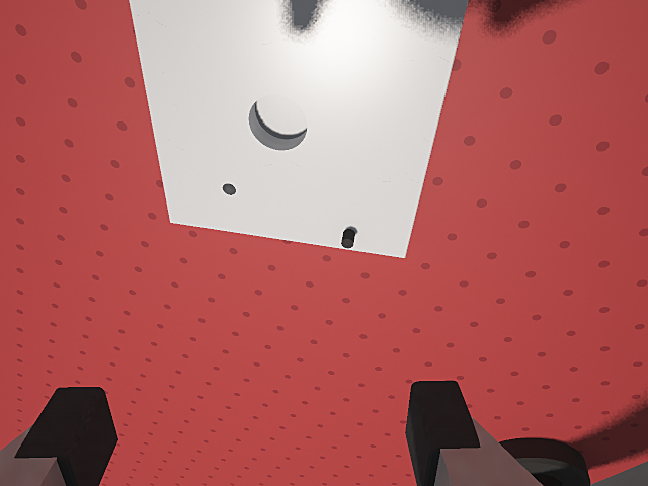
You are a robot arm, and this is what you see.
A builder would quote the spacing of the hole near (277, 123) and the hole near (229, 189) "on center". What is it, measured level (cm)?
5 cm
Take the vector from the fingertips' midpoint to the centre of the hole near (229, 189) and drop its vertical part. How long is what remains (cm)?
8 cm
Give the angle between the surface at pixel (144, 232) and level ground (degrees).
0 degrees
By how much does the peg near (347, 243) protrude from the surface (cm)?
1 cm
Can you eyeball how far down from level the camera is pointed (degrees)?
49 degrees
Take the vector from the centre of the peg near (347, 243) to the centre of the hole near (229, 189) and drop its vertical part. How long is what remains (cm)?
7 cm
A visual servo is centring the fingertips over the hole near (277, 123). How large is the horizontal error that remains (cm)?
3 cm
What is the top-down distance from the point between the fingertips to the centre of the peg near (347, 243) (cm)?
7 cm
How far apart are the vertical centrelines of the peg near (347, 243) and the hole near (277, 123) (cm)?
7 cm
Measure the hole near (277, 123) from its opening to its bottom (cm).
1 cm
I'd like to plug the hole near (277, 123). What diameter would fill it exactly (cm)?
3 cm
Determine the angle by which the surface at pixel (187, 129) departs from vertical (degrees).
90 degrees
